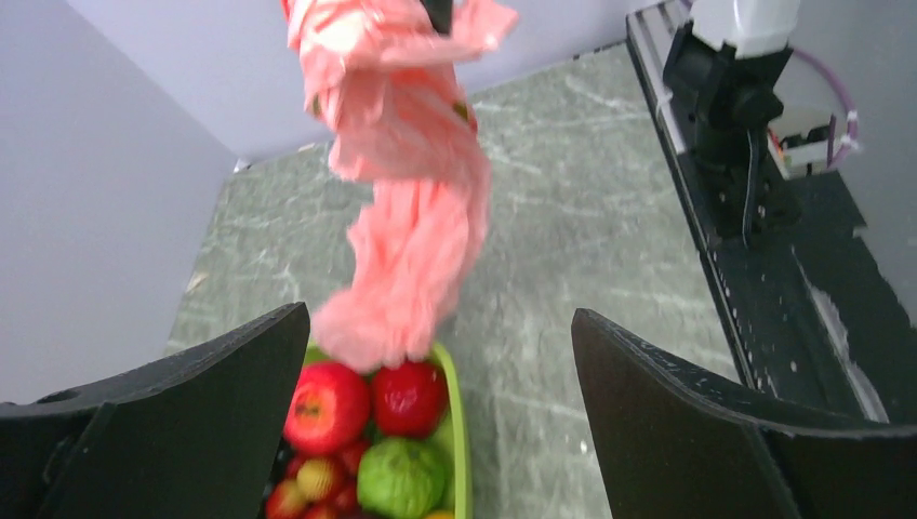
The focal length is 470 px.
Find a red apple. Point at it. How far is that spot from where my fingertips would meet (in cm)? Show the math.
Where the fingertips would meet: pixel (438, 317), depth ≈ 14.9 cm
Red apple: pixel (324, 407), depth ≈ 38.4 cm
Ahead = object depth − fingertip depth = 38.4 − 14.9 = 23.5 cm
Right of the fingertips ≈ -10.3 cm
Down from the fingertips ≈ 10.2 cm
Distance = √(ahead² + right² + down²) = √(23.5² + (-10.3)² + 10.2²) = 27.6 cm
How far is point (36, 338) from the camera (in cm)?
52.7
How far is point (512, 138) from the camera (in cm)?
62.2
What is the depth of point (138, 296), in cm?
65.0
